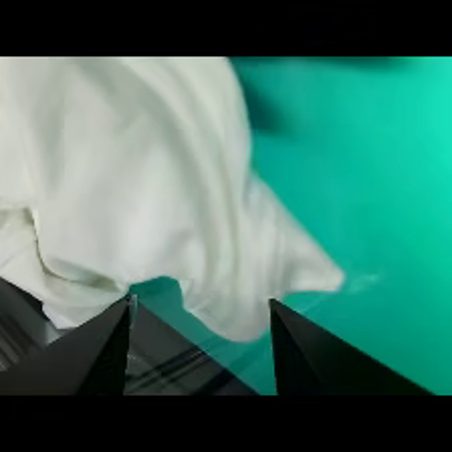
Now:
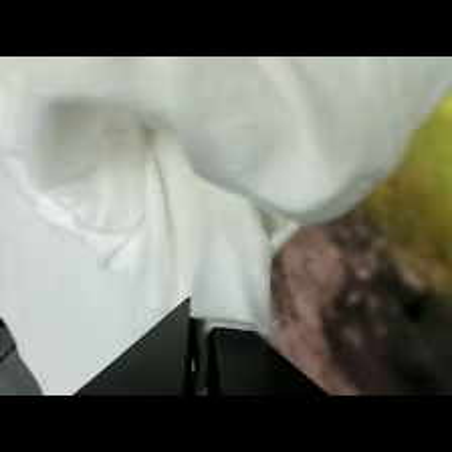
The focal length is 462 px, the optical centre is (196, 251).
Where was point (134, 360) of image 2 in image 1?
on the gripper
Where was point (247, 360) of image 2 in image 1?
on the gripper
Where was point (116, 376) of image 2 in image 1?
on the gripper
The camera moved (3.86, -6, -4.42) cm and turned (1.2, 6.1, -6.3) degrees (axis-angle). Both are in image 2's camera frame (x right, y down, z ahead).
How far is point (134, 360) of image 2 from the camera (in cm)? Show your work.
In image 1: it moves with the camera, so can't triangulate
Estimated depth: about 14.1 cm
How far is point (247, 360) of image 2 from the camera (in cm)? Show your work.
In image 1: it moves with the camera, so can't triangulate
Estimated depth: about 14.0 cm
